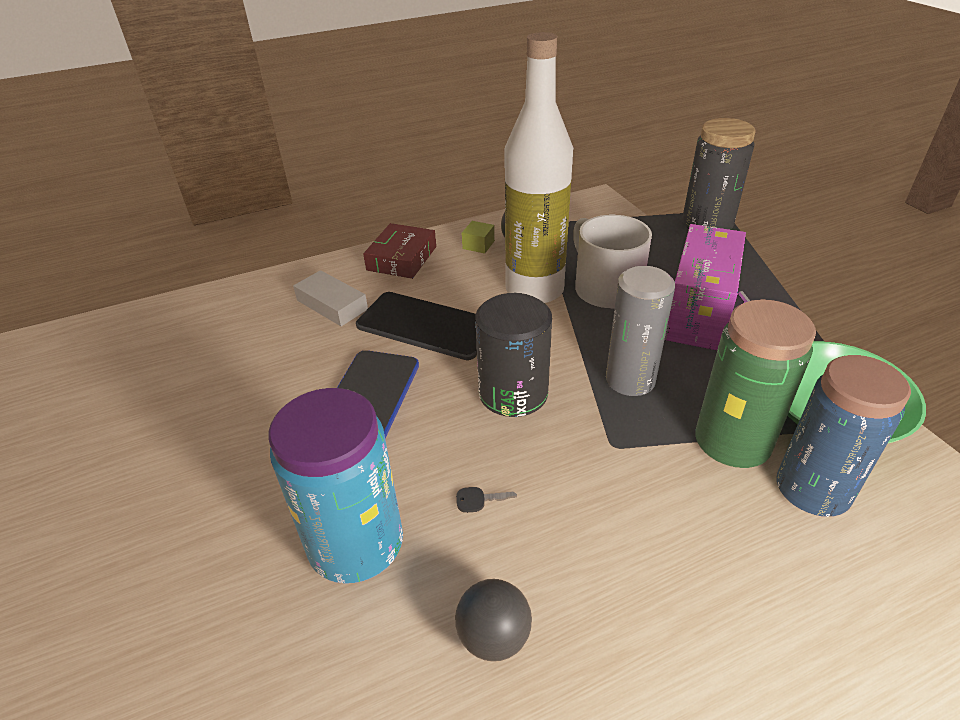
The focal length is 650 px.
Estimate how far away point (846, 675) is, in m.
0.471
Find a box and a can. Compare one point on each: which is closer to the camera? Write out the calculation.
Box: at (400, 250), depth ~ 86.9 cm
Can: at (513, 353), depth ~ 61.0 cm
Depths: 61.0 < 86.9
Closer to the camera: can
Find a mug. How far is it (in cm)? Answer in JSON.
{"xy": [607, 262], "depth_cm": 76.3}
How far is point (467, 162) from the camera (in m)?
2.912
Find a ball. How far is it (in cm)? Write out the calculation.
Location: (493, 620)
Edge pixels: (455, 620), (531, 620)
Span in the image = 531 - 455 = 76 px
Real span ~ 5.4 cm
Depth = focal length * real span / span in the image = 650 * 5.4 / 76 = 46.2 cm
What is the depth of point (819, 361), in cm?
69.3
